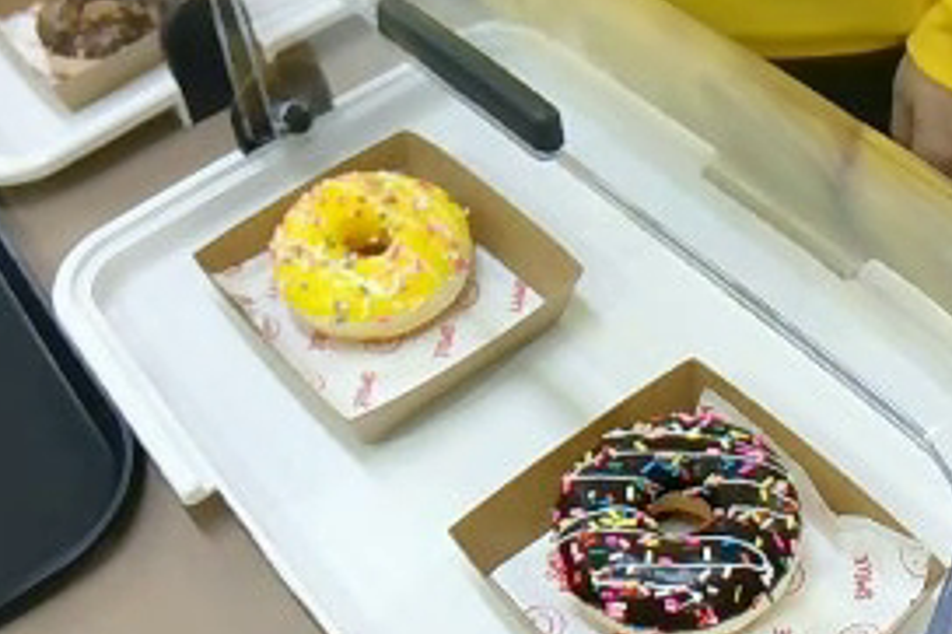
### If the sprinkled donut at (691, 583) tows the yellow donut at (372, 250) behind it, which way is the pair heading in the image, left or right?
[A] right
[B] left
A

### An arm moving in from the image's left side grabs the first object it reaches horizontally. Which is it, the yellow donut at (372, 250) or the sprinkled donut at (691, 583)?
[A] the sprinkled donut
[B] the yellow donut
B

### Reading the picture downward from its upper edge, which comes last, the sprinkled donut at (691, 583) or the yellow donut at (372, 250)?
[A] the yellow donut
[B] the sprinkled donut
B

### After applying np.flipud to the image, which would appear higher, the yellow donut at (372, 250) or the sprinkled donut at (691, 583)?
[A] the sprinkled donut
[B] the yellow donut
A

